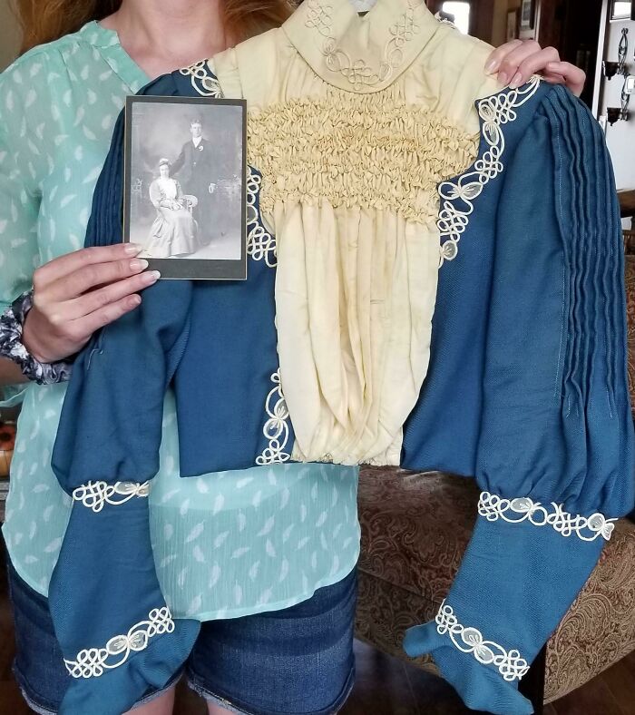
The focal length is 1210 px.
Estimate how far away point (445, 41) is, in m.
1.138
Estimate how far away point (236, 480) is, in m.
1.208
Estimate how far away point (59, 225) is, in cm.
118.5
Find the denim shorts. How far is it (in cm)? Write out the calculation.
Pixel: (221, 656)
Edges: (17, 653), (352, 656)
Apparent size = sqrt((352 - 17)^2 + (656 - 653)^2) = 335 px
Physical size ≈ 35.2 cm
Depth = focal length * physical size / apparent size = 1210 * 35.2 / 335 = 127.1 cm
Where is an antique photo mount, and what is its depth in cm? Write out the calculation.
Pixel: (141, 195)
Edges: (170, 97), (205, 279)
Apparent size = sqrt((205 - 170)^2 + (279 - 97)^2) = 185 px
Physical size ≈ 16.8 cm
Depth = focal length * physical size / apparent size = 1210 * 16.8 / 185 = 109.9 cm
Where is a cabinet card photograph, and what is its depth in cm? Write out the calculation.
Pixel: (187, 185)
Edges: (178, 98), (198, 278)
Apparent size = sqrt((198 - 178)^2 + (278 - 98)^2) = 181 px
Physical size ≈ 16.4 cm
Depth = focal length * physical size / apparent size = 1210 * 16.4 / 181 = 109.6 cm
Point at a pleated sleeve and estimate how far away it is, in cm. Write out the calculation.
Pixel: (541, 409)
Edges: (504, 709), (581, 105)
Apparent size = sqrt((581 - 504)^2 + (709 - 105)^2) = 609 px
Physical size ≈ 55.6 cm
Depth = focal length * physical size / apparent size = 1210 * 55.6 / 609 = 110.5 cm
